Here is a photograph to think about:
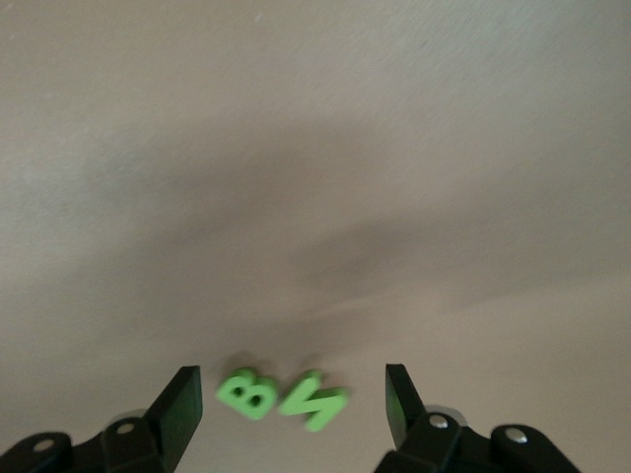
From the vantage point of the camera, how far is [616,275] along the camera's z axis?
206 millimetres

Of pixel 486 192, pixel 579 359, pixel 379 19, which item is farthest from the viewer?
pixel 579 359

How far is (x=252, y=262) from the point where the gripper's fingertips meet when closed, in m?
0.066

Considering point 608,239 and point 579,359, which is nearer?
point 608,239

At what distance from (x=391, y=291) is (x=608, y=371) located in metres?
0.143

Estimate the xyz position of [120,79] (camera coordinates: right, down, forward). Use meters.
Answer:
(-0.092, -0.074, 0.176)

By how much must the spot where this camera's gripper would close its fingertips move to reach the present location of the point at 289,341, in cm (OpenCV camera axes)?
(-0.6, 0.0, 5.7)

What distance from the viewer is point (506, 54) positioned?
17.2cm

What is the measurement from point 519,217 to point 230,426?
21.1cm

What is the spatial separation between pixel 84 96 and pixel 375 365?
208 mm

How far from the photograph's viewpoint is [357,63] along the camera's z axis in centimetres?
17.3

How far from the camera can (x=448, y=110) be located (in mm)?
180

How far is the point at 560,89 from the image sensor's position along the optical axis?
0.177 m

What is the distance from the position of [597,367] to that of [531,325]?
52mm

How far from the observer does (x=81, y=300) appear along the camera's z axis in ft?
0.697

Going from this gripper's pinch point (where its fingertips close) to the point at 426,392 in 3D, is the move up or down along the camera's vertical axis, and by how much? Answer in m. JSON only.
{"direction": "down", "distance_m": 0.034}

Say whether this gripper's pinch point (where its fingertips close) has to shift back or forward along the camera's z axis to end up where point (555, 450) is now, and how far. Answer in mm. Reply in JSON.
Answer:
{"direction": "back", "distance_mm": 69}

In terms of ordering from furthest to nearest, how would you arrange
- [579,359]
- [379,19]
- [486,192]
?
[579,359] → [486,192] → [379,19]

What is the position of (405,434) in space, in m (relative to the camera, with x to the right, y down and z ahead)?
(0.026, 0.059, 0.114)

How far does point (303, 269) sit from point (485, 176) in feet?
0.343

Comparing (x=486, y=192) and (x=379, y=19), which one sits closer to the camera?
(x=379, y=19)

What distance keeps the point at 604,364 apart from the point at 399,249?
0.478 ft

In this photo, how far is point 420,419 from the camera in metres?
0.110

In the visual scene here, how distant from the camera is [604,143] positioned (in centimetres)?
18.4

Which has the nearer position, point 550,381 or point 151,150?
point 151,150

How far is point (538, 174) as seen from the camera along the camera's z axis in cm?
18.9

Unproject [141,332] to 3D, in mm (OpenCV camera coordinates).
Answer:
(-102, 55, 219)
